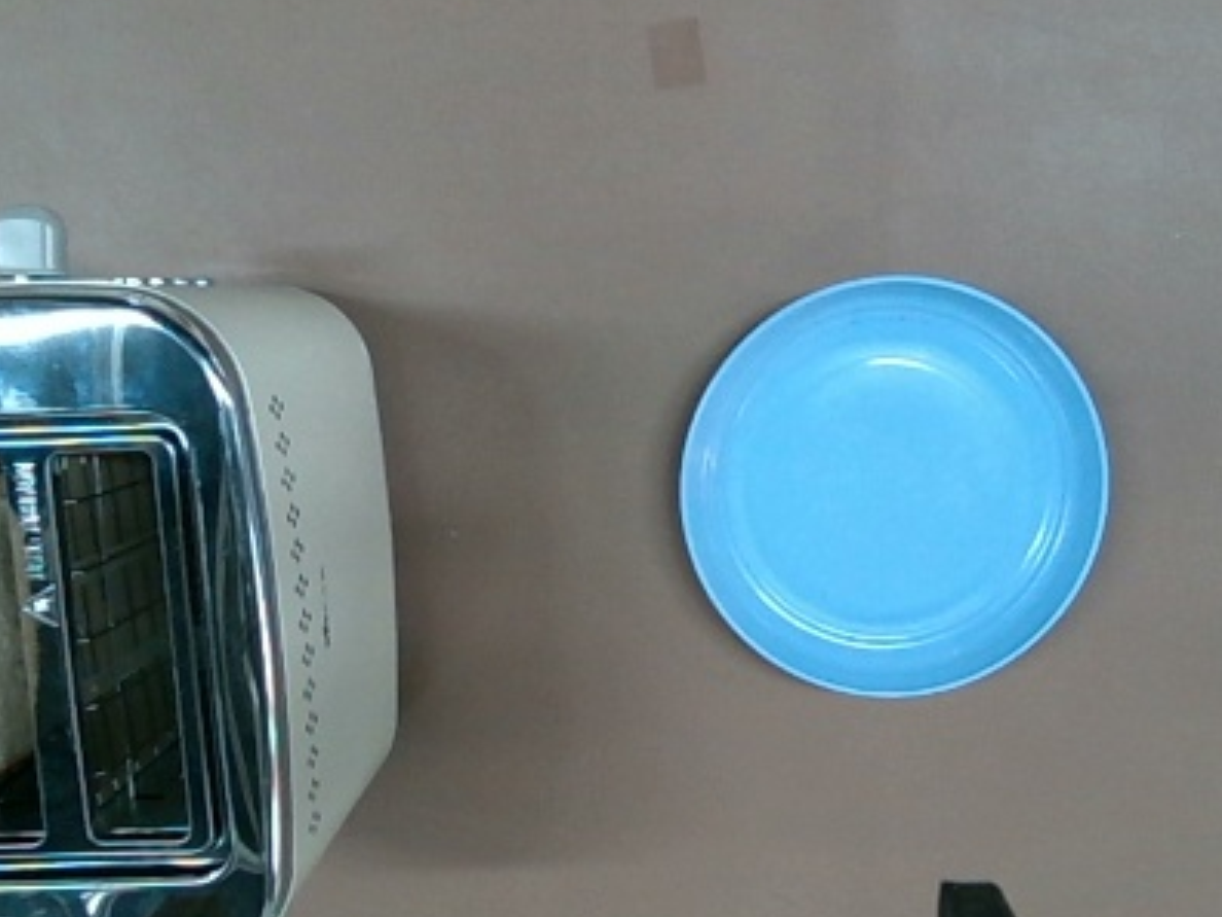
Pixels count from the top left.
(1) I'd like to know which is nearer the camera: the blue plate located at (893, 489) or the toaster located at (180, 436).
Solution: The toaster.
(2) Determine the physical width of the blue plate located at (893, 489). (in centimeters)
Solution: Approximately 19.8 centimeters.
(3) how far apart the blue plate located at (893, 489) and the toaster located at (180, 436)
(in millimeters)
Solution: Approximately 322 millimeters.
